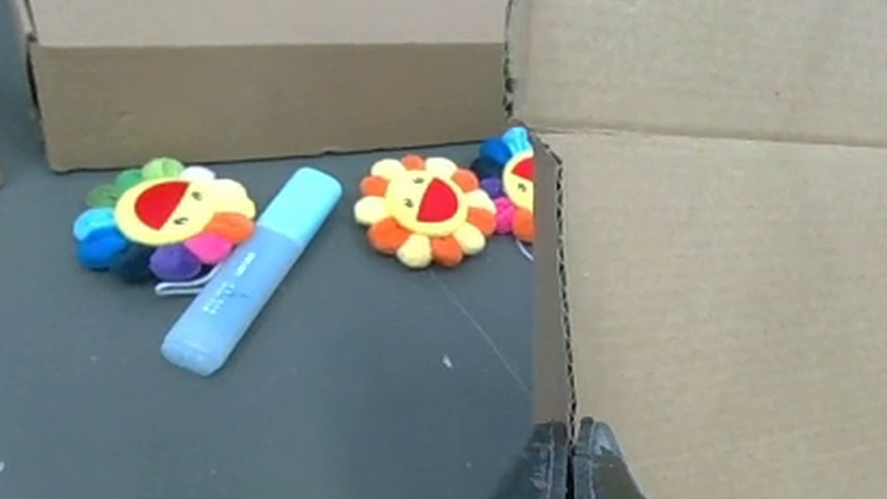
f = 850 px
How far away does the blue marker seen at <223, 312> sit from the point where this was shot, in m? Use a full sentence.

The blue marker seen at <223, 312> appears at a camera distance of 0.333 m.

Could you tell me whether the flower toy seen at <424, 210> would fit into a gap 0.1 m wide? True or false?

true

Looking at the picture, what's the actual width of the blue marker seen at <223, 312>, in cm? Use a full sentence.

The true width of the blue marker seen at <223, 312> is 2.1 cm.

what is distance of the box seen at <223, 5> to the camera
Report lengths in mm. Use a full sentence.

The box seen at <223, 5> has a depth from the camera of 379 mm.

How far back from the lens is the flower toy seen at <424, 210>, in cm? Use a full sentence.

From where the picture was taken, the flower toy seen at <424, 210> is about 39.9 cm away.

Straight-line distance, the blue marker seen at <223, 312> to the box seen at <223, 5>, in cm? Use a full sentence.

The Euclidean distance from the blue marker seen at <223, 312> to the box seen at <223, 5> measures 14.9 cm.

